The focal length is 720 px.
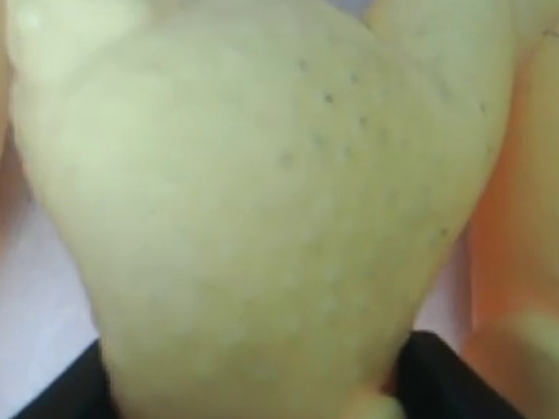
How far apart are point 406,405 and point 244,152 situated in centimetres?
5.0

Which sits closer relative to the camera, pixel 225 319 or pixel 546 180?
pixel 225 319

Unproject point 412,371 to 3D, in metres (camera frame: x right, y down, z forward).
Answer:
(0.020, 0.024, 0.108)

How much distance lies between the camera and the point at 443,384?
0.10 m

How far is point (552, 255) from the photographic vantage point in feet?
0.38

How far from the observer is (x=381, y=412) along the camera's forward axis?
0.10 m

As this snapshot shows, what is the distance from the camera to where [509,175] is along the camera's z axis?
0.394ft

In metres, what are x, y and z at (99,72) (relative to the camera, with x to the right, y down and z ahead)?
(-0.022, -0.017, 0.089)

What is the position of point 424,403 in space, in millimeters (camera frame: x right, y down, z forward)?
(20, 27, 102)

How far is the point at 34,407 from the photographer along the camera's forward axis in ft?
0.29

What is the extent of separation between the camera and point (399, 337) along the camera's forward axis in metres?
0.11

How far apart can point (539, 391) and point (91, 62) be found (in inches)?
3.30

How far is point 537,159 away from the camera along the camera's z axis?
11.6 centimetres

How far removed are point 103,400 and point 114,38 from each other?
0.153 ft

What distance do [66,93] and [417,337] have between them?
0.210 feet

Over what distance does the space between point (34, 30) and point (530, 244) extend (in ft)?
0.27

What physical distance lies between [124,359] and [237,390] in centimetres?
1.6

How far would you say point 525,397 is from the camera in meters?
0.12

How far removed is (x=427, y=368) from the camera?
10.3 centimetres
